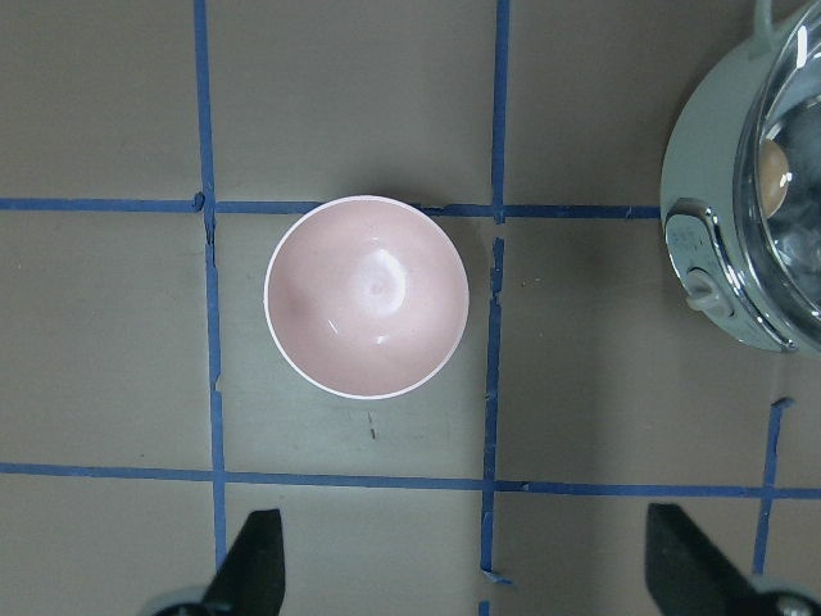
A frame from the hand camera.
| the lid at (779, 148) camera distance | 0.411 metres. |
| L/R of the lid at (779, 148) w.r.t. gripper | Right. |
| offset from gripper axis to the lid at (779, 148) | Right: 0.239 metres, up: 0.140 metres. |
